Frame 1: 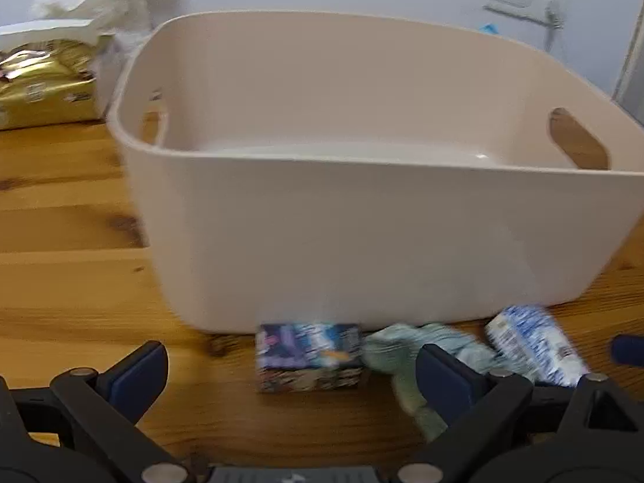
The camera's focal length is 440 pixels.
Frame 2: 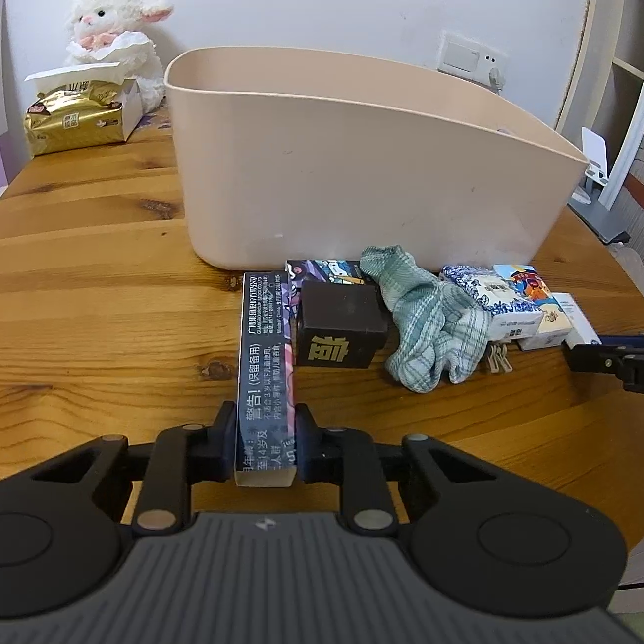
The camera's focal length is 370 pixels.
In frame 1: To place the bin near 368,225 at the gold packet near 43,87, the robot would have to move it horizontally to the left in the image.
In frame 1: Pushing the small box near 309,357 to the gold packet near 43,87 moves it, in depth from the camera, farther
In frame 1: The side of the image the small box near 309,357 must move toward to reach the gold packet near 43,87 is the left.
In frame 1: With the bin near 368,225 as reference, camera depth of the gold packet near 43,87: farther.
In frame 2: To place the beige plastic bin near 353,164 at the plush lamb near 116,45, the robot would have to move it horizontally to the left in the image.
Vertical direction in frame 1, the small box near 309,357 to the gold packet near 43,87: up.
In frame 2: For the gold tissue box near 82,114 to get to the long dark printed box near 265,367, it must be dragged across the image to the right.
